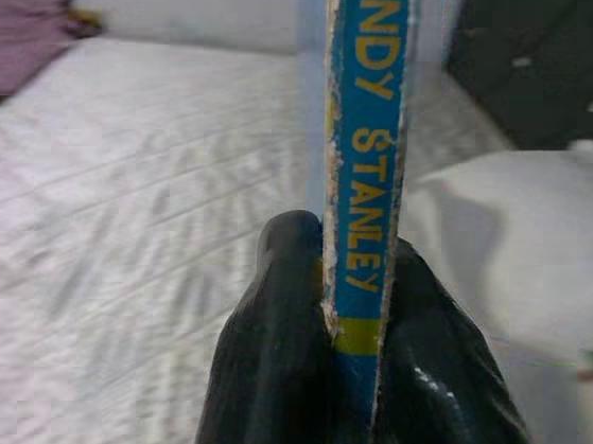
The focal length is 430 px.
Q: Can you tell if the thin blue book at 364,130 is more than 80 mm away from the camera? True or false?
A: False.
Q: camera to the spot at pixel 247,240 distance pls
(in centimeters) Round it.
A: About 65 cm.
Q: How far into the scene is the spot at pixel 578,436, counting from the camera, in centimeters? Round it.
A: About 35 cm.
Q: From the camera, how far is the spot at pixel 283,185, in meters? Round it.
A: About 0.77 m.
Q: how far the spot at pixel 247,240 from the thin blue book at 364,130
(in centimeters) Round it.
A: About 60 cm.
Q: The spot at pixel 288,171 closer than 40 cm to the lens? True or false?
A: False.
